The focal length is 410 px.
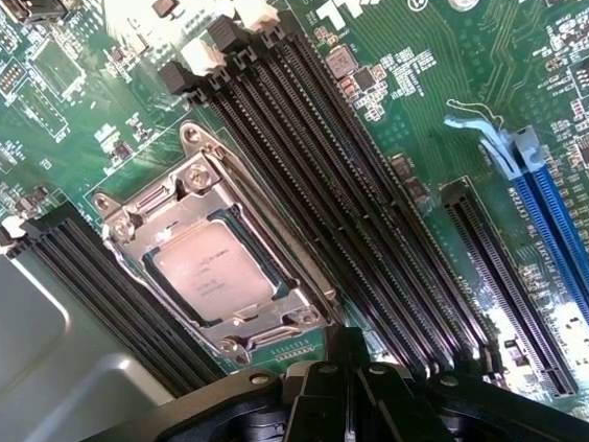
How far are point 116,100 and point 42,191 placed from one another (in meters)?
0.062

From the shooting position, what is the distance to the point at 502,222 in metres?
0.128

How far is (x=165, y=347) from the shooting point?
0.204 meters

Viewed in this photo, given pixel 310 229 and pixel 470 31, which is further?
pixel 310 229

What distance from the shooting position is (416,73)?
0.114 meters

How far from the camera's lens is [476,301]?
144 mm

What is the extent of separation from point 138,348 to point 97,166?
0.098 meters

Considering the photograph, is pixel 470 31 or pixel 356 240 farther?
pixel 356 240

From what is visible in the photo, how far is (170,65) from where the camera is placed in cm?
11.4

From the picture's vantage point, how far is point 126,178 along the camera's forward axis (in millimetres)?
162

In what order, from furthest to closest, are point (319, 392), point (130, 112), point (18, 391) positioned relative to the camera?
1. point (18, 391)
2. point (130, 112)
3. point (319, 392)

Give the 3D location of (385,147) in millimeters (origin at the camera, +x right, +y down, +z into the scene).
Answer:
(28, -23, 126)

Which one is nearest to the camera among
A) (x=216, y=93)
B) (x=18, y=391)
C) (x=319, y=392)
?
(x=319, y=392)

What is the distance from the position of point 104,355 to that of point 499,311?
188 mm

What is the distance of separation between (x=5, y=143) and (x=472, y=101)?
178mm

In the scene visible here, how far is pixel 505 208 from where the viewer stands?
12.6 centimetres

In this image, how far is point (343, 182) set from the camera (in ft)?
0.436

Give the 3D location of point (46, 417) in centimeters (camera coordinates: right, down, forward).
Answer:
(-10.9, 8.7, 18.2)

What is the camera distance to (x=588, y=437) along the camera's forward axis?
0.074 m

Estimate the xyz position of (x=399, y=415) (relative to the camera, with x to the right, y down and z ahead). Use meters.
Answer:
(0.022, 0.040, 0.084)

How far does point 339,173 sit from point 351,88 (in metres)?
0.027

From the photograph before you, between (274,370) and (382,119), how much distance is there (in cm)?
12.9

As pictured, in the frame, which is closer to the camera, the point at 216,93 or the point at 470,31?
the point at 470,31
